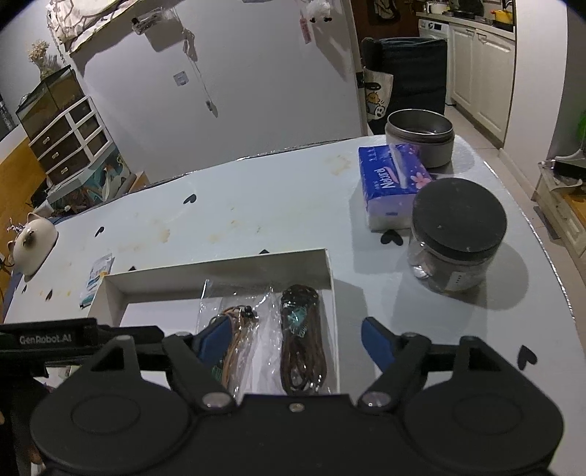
What's the depth of the spot at column 105, row 60 in this frame?
1) 17.9 in
2) 44.3 in
3) 28.2 in

3

How far is the spot at column 141, row 274 from me, looking through this camera?
1) 6.2 in
2) 12.4 in

2

Which object has the greater depth, the tissue pack near column 392, row 183 or the lidded jar near column 454, row 234?
1) the tissue pack
2) the lidded jar

1

Looking at this photo, what's the depth of the spot at column 151, row 45?
1) 14.1 in
2) 28.4 in
3) 57.0 in

2

Answer this for the image: the spot at column 502, row 93 closer to the camera than the spot at column 392, row 401?
1) Yes
2) No

2

I want to know how far the spot at column 529, row 215 is from the camera.
1) 44.5 in
2) 26.6 in
3) 15.9 in

1

Determine the distance from the tissue pack near column 392, row 183 to the lidded jar near column 454, row 234.
1) 8.5 in
2) 4.2 in

2

